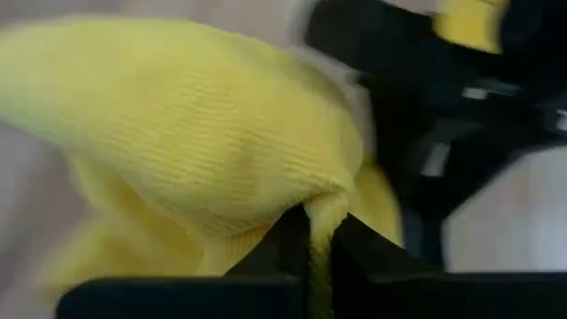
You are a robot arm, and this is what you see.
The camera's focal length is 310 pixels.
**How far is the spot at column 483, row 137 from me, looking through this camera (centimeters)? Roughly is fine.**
about 15 cm

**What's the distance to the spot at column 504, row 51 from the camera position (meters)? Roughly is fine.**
about 0.12 m

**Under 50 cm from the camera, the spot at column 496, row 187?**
yes

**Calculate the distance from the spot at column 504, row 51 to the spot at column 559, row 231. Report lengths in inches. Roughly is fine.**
about 9 in

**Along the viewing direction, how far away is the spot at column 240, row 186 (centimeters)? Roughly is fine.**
about 9 cm

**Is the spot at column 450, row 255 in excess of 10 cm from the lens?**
yes

